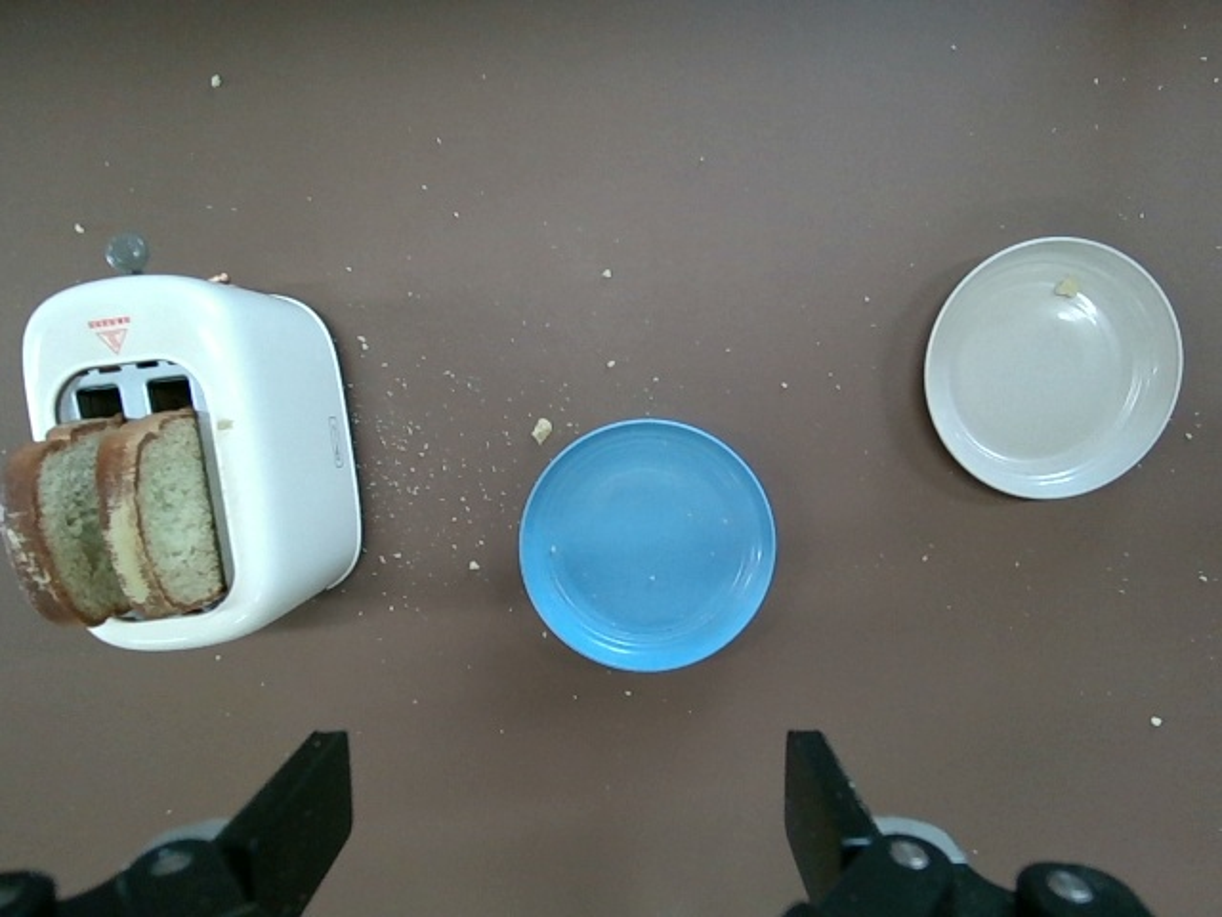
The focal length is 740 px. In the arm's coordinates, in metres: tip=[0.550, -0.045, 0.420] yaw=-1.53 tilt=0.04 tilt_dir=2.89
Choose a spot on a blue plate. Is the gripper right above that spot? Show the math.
Blue plate: at (646, 549)
Going straight down, the gripper lands at: (611, 477)
Error right in the picture ≈ 0.027 m
Error up in the picture ≈ -0.058 m
Picture right, in the arm's axes = (cos(yaw), sin(yaw)) = (cos(-1.53), sin(-1.53)) = (0.041, -0.999)
Picture up, in the arm's axes = (-sin(yaw), cos(yaw)) = (0.999, 0.041)
Move = error right * picture right + error up * picture up = 0.027 * (0.041, -0.999) + (-0.058) * (0.999, 0.041) = (-0.057, -0.029) m
Goal = tip + move = (0.550, -0.045) + (-0.057, -0.029) = (0.493, -0.074) m
Length of the move = sqrt((-0.057)^2 + (-0.029)^2) = 0.064 m
Lined up (within 0.02 m)? 0.064 >= 0.02, so no
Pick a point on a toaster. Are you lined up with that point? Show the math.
Toaster: at (138, 344)
Going straight down, the gripper lands at: (611, 477)
Error right in the picture ≈ -0.264 m
Error up in the picture ≈ 0.103 m
Picture right, in the arm's axes = (cos(yaw), sin(yaw)) = (cos(-1.53), sin(-1.53)) = (0.041, -0.999)
Picture up, in the arm's axes = (-sin(yaw), cos(yaw)) = (0.999, 0.041)
Move = error right * picture right + error up * picture up = -0.264 * (0.041, -0.999) + 0.103 * (0.999, 0.041) = (0.092, 0.268) m
Goal = tip + move = (0.550, -0.045) + (0.092, 0.268) = (0.642, 0.223) m
Length of the move = sqrt(0.092^2 + 0.268^2) = 0.283 m
Lined up (within 0.02 m)? 0.283 >= 0.02, so no
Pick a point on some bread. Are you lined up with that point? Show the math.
Bread: at (48, 524)
Going straight down, the gripper lands at: (611, 477)
Error right in the picture ≈ -0.275 m
Error up in the picture ≈ 0.013 m, ignoring height (the point only appears below the landing spot because of the viewpoint)
Picture right, in the arm's axes = (cos(yaw), sin(yaw)) = (cos(-1.53), sin(-1.53)) = (0.041, -0.999)
Picture up, in the arm's axes = (-sin(yaw), cos(yaw)) = (0.999, 0.041)
Move = error right * picture right + error up * picture up = -0.275 * (0.041, -0.999) + 0.013 * (0.999, 0.041) = (0.002, 0.275) m
Goal = tip + move = (0.550, -0.045) + (0.002, 0.275) = (0.552, 0.230) m
Length of the move = sqrt(0.002^2 + 0.275^2) = 0.275 m
Lined up (within 0.02 m)? 0.275 >= 0.02, so no
